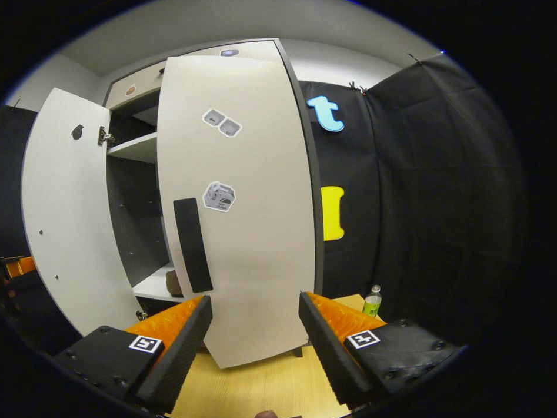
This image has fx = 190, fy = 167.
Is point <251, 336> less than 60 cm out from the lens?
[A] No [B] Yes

B

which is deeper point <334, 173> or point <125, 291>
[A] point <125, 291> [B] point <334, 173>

B

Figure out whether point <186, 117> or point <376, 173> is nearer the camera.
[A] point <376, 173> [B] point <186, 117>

B

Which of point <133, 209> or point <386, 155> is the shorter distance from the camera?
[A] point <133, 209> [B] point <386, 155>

A

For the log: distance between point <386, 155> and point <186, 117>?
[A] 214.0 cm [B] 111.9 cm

B

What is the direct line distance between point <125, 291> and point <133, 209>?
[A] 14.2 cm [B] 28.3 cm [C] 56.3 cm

B

